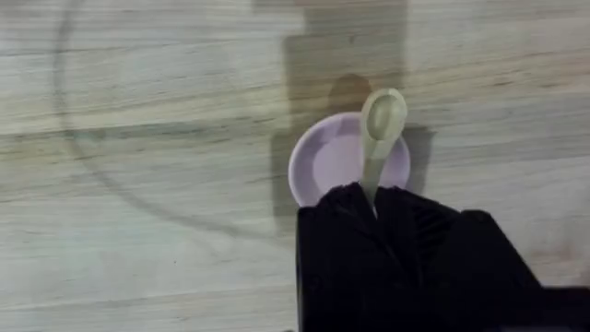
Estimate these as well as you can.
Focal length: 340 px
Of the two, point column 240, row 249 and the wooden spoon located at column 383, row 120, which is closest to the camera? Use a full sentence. In the depth comparison of point column 240, row 249 and the wooden spoon located at column 383, row 120, the closer one is the wooden spoon located at column 383, row 120.
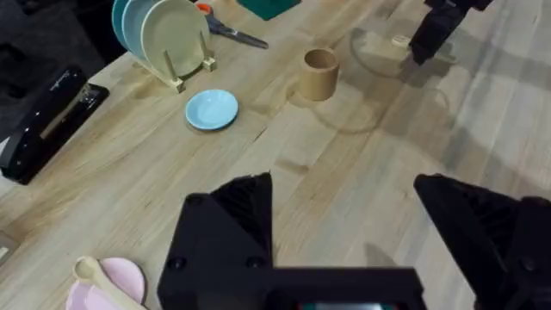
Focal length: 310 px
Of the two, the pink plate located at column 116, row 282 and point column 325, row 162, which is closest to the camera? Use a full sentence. In the depth comparison of the pink plate located at column 116, row 282 and point column 325, row 162, the closer one is the pink plate located at column 116, row 282.
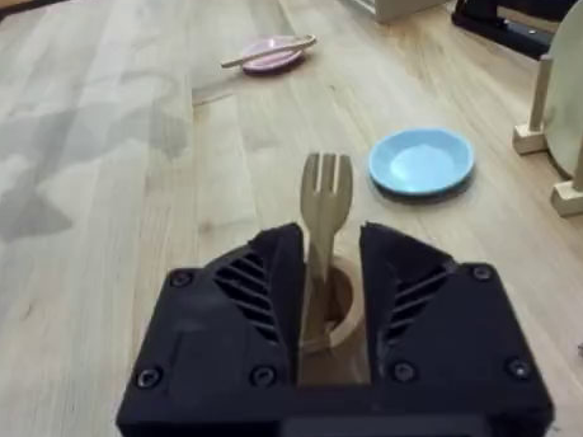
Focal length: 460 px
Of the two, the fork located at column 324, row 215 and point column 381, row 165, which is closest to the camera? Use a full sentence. In the depth comparison of the fork located at column 324, row 215 and point column 381, row 165, the closer one is the fork located at column 324, row 215.
